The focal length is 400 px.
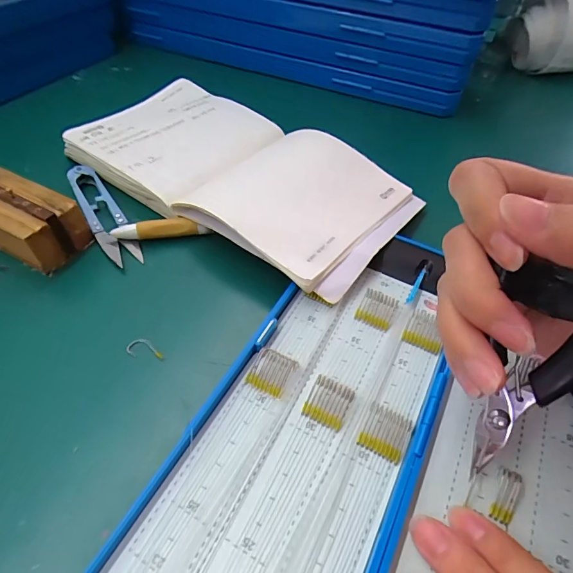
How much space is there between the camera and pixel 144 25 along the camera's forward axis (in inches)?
17.85

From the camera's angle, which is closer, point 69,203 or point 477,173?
point 477,173

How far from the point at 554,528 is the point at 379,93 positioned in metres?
0.37

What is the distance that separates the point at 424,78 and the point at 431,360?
0.949ft

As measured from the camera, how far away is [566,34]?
0.41m

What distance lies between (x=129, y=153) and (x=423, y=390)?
0.25 metres

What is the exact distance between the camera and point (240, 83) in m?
0.45

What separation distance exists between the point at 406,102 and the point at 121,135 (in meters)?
0.27

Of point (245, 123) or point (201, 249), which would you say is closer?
point (201, 249)

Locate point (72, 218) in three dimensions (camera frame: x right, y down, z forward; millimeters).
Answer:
(-128, -41, 237)

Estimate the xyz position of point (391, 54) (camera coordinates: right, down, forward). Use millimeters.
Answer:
(97, -214, 365)

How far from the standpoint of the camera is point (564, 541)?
0.15 m

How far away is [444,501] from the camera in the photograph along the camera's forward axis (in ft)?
0.52

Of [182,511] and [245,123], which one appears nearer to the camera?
[182,511]

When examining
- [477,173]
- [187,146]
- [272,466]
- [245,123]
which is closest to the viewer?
[477,173]

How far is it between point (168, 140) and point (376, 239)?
6.87 inches

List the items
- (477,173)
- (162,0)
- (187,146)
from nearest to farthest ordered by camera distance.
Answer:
1. (477,173)
2. (187,146)
3. (162,0)

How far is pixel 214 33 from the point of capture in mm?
430

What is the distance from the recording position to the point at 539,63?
43.9 centimetres

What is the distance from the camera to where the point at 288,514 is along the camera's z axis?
6.07 inches

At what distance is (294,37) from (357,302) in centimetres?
31.0

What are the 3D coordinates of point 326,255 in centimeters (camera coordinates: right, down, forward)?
(2.3, -1.8, 22.4)

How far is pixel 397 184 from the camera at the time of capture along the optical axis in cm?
28.1
